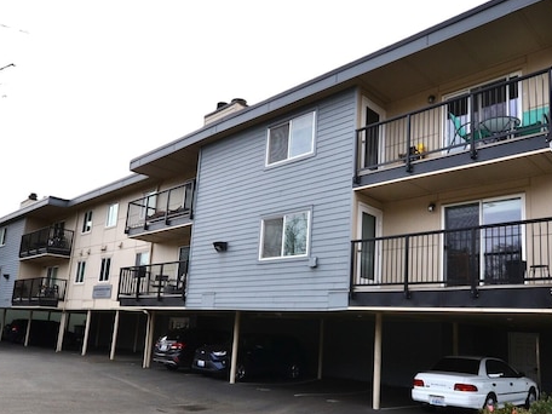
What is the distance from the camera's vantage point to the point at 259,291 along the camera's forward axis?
48.4 ft

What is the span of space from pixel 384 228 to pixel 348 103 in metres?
3.25

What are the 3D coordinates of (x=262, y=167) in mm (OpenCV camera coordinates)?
(-389, -1123, 15851)

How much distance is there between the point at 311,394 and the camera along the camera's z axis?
15.2 meters

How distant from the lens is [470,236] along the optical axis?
37.5 ft

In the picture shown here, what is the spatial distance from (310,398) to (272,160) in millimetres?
6486

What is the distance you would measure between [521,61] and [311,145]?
5406mm

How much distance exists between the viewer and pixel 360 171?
12.9 meters

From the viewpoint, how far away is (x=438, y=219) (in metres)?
12.7

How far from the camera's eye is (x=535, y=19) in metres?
10.5

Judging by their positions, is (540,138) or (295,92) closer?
(540,138)

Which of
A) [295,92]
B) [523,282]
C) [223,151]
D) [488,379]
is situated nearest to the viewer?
[523,282]

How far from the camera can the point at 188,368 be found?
2041 cm

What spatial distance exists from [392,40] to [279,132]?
14.9 ft

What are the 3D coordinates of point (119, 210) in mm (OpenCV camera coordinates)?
(-7384, 139, 26770)

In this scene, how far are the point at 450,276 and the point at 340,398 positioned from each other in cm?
498

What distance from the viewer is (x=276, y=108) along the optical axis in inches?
599

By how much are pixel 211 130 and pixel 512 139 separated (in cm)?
983

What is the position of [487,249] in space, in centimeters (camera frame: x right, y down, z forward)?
(433, 88, 1112)

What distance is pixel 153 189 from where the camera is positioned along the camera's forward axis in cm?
2436

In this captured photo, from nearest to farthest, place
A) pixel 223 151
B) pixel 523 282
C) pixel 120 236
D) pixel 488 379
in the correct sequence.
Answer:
pixel 523 282, pixel 488 379, pixel 223 151, pixel 120 236

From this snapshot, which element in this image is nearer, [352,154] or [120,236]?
[352,154]

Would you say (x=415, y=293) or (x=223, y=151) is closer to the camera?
(x=415, y=293)
